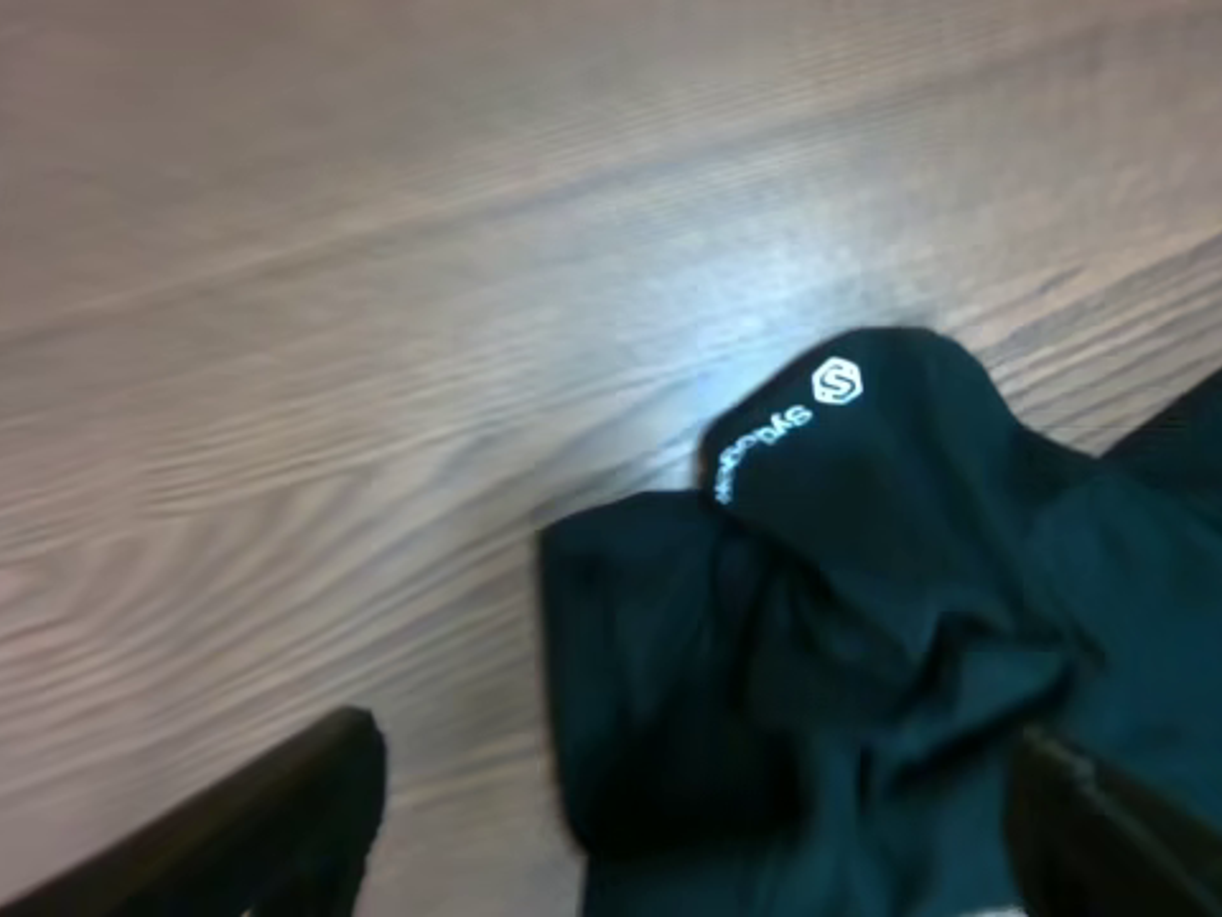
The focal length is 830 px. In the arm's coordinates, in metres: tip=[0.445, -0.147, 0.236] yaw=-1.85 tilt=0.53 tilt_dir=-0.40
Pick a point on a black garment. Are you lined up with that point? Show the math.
Black garment: pixel (1215, 597)
Going straight down, the gripper lands at: (653, 586)
Offset right in the picture: about 0.219 m
Offset up in the picture: about -0.003 m
Picture right, in the arm's axes = (cos(yaw), sin(yaw)) = (cos(-1.85), sin(-1.85)) = (-0.276, -0.961)
Picture up, in the arm's axes = (-sin(yaw), cos(yaw)) = (0.961, -0.276)
Move = offset right * picture right + offset up * picture up = 0.219 * (-0.276, -0.961) + (-0.003) * (0.961, -0.276) = (-0.063, -0.210) m
Target = tip + move = (0.445, -0.147) + (-0.063, -0.210) = (0.382, -0.357) m
Length of the move = sqrt((-0.063)^2 + (-0.210)^2) = 0.219 m
Lined up (within 0.02 m)? 0.219 >= 0.02, so no
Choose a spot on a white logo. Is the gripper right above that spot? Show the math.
White logo: pixel (836, 380)
Going straight down, the gripper lands at: (653, 586)
Offset right in the picture: about 0.066 m
Offset up in the picture: about 0.077 m
Picture right, in the arm's axes = (cos(yaw), sin(yaw)) = (cos(-1.85), sin(-1.85)) = (-0.276, -0.961)
Picture up, in the arm's axes = (-sin(yaw), cos(yaw)) = (0.961, -0.276)
Move = offset right * picture right + offset up * picture up = 0.066 * (-0.276, -0.961) + 0.077 * (0.961, -0.276) = (0.056, -0.085) m
Target = tip + move = (0.445, -0.147) + (0.056, -0.085) = (0.501, -0.232) m
Length of the move = sqrt(0.056^2 + (-0.085)^2) = 0.102 m
Lined up (within 0.02 m)? 0.102 >= 0.02, so no
